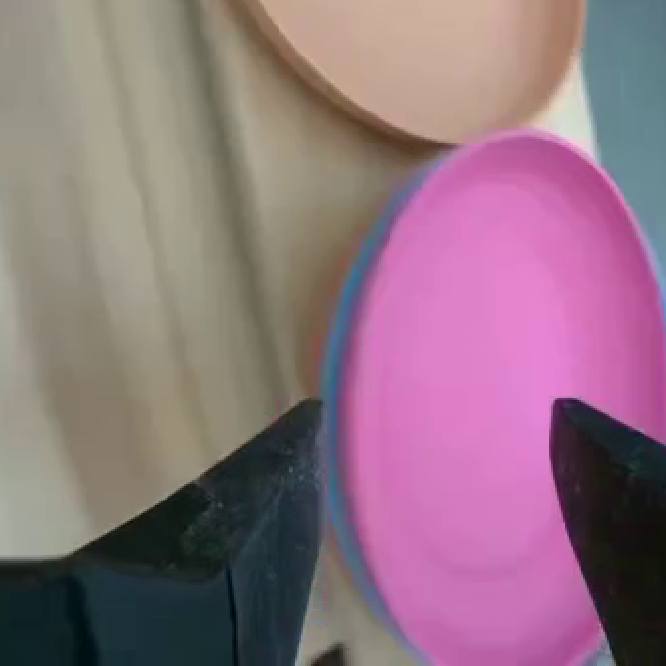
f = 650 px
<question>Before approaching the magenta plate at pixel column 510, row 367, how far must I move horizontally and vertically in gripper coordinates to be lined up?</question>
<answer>right: 1.4 inches, down: 2.0 inches</answer>
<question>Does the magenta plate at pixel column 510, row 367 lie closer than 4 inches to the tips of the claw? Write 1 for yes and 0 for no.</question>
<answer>0</answer>
